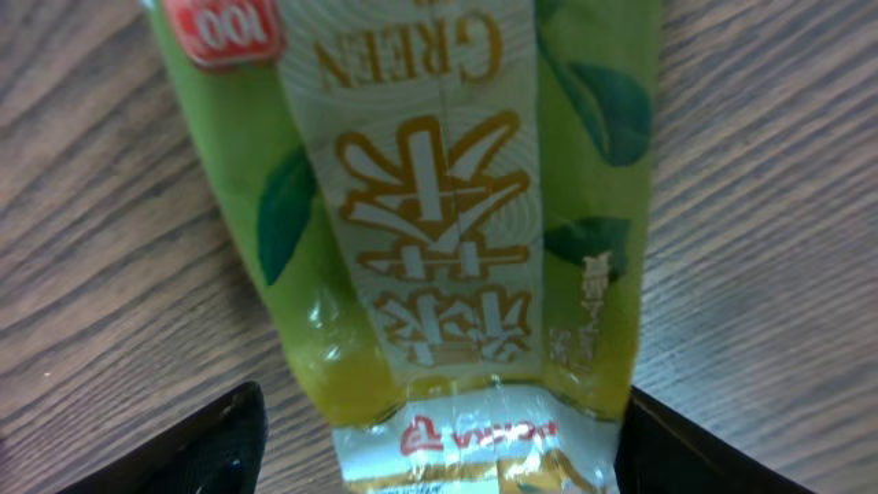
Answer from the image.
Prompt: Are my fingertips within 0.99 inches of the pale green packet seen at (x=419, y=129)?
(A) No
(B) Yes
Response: (A)

